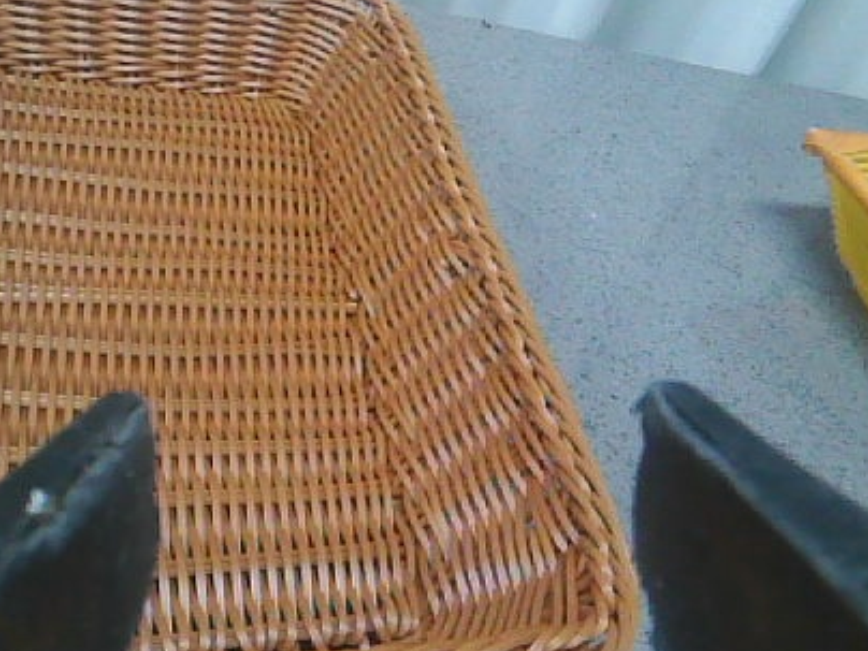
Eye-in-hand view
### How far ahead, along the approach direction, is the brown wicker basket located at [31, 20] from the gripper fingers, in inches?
13.7 in

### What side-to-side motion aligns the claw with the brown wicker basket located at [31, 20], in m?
Left 0.147 m

